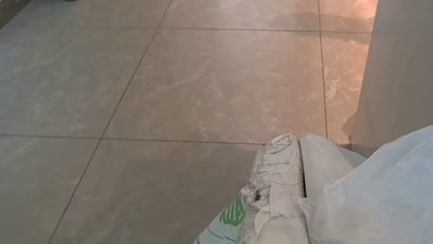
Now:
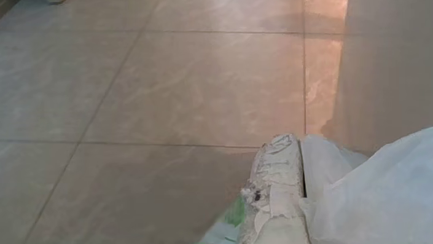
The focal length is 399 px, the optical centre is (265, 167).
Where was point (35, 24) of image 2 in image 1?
[51, 21]
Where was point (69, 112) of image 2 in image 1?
[89, 108]
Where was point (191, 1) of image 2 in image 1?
out of view
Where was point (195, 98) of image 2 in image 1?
[214, 95]
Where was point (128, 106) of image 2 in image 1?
[148, 103]
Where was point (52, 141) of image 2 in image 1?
[74, 137]
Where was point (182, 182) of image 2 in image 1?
[206, 178]
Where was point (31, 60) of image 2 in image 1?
[49, 56]
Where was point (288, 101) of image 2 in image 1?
[308, 98]
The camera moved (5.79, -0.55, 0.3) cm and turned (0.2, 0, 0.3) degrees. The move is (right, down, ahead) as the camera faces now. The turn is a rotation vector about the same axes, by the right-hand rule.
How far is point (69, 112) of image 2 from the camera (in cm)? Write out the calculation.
In image 1: (89, 108)
Lens distortion: small
Without the rotation = (89, 108) rotated by (-0.2, 0, -0.3) degrees = (89, 110)
Shift in x = 89 - 69 = 20 px
Pixels from centre = 89 - 265 = -176 px
Depth = (focal length * move right - pixels from centre * move ahead) / shift = (399 * 5.79 - (-176) * 0.3) / 20 = (2310.21 - (-52.8)) / 20 = 2363.01 / 20 = 118.2 cm
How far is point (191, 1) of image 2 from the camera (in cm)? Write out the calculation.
In image 1: out of view, so can't triangulate
Estimated depth ≈ 166.3 cm
